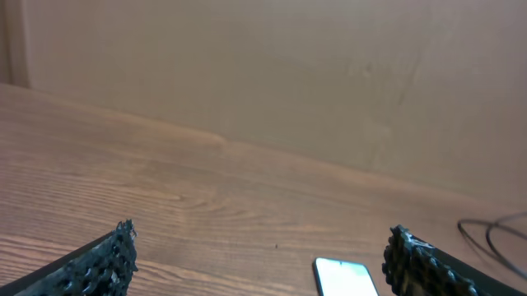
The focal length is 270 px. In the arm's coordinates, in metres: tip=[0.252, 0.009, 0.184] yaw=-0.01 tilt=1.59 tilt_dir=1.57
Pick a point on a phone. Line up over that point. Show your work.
Phone: at (342, 276)
Spot straight below the gripper: below the picture
Gap right in the picture: about 0.154 m
Gap up in the picture: about 0.164 m
Picture right, in the arm's axes = (cos(yaw), sin(yaw)) = (cos(-0.01), sin(-0.01)) = (1.000, -0.010)
Picture up, in the arm's axes = (-sin(yaw), cos(yaw)) = (0.010, 1.000)
Move = gap right * picture right + gap up * picture up = 0.154 * (1.000, -0.010) + 0.164 * (0.010, 1.000) = (0.156, 0.162) m
New position = tip + move = (0.252, 0.009) + (0.156, 0.162) = (0.408, 0.171) m
Distance to move = sqrt(0.156^2 + 0.162^2) = 0.225 m
Lined up already (within 0.02 m)? 0.225 >= 0.02, so no
